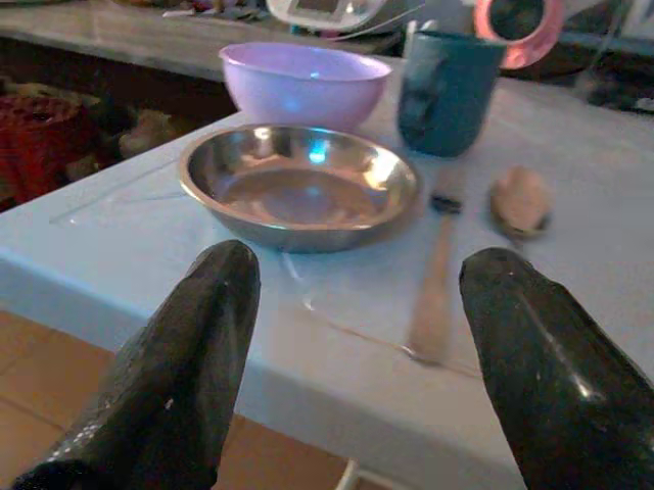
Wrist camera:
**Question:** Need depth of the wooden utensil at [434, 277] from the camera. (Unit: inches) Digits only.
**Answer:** 8.1

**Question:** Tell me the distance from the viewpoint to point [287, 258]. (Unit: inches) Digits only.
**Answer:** 8.1

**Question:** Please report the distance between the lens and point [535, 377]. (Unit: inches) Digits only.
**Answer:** 2.7

